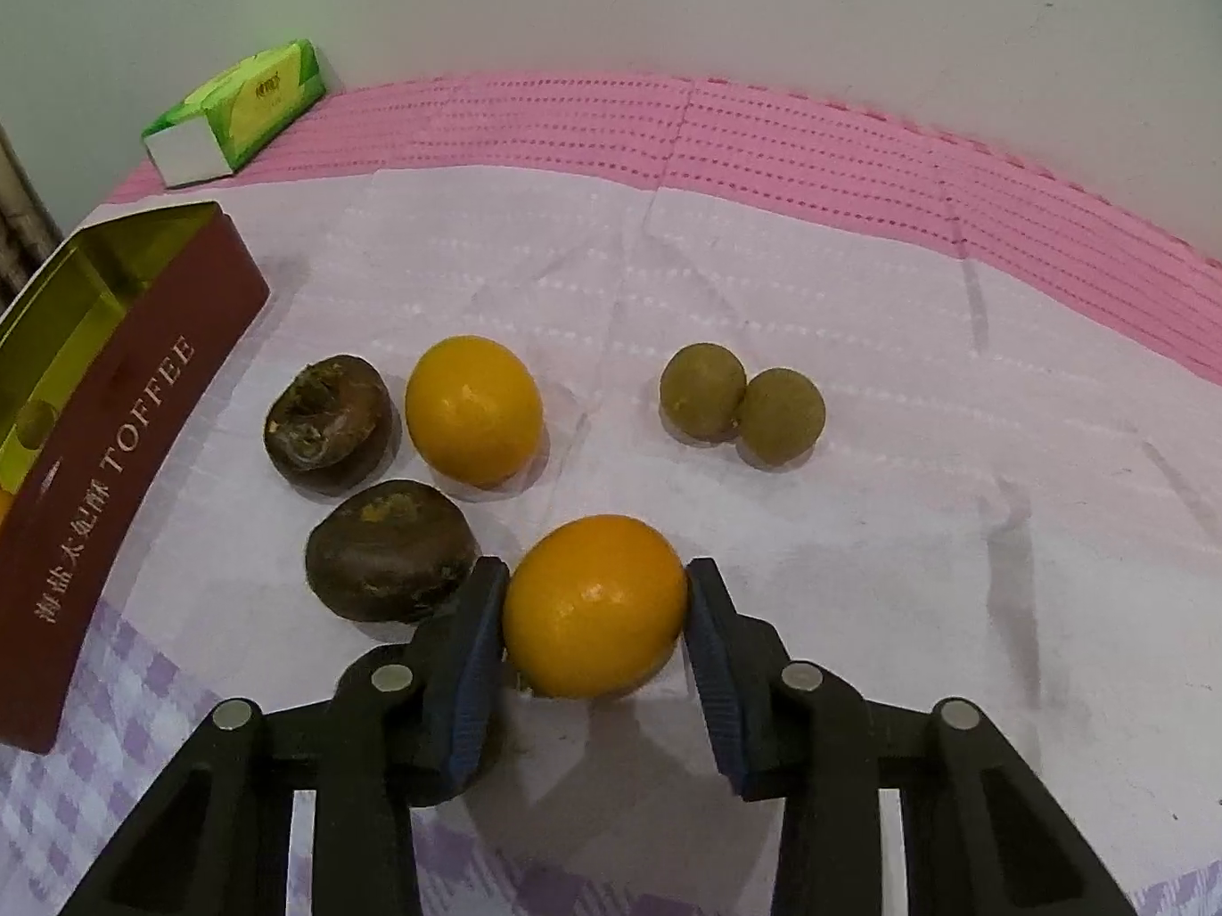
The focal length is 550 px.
After the wrist spins the camera half a turn around its viewing axis, where would the dark brown fruit at (x=390, y=549) be relative to the orange fruit at (x=594, y=605): left or right?
Answer:
Right
From the camera's spot, on which side of the orange fruit at (x=594, y=605) should I tell someone to look for the dark brown fruit at (x=390, y=549), right or left?
Answer:
Left
